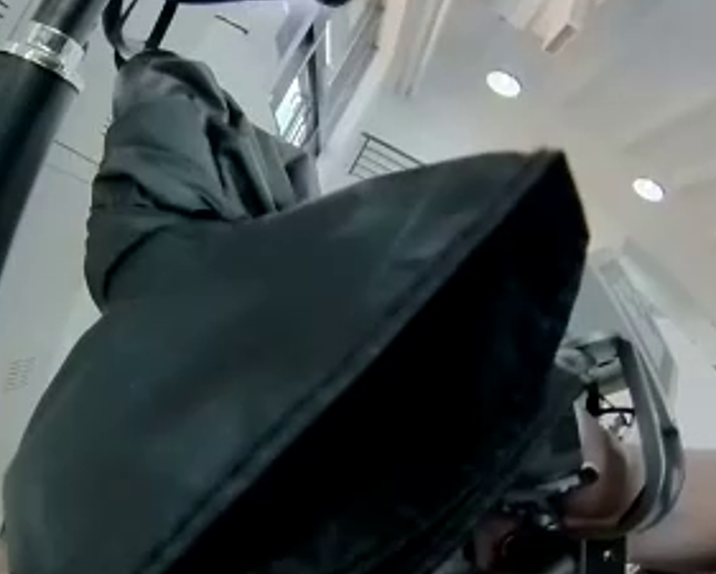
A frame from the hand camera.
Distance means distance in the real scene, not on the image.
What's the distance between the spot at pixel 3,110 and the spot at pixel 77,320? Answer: about 21.9 in
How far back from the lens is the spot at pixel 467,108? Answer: about 224.9 in
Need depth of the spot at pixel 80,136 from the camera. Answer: about 16.7 in
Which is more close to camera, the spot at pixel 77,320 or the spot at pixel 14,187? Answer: the spot at pixel 14,187
